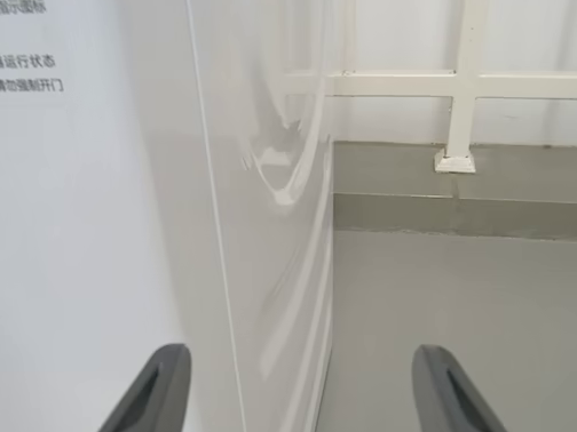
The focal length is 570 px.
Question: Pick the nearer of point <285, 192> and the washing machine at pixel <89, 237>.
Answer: the washing machine at pixel <89, 237>

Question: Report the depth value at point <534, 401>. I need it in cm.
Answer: 67.8 cm

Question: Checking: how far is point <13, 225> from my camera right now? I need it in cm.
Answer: 19.5 cm

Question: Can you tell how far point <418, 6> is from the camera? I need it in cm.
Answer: 115.3 cm

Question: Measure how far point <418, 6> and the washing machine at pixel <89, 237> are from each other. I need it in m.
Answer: 1.089 m

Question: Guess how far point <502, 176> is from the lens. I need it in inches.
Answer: 44.6 in

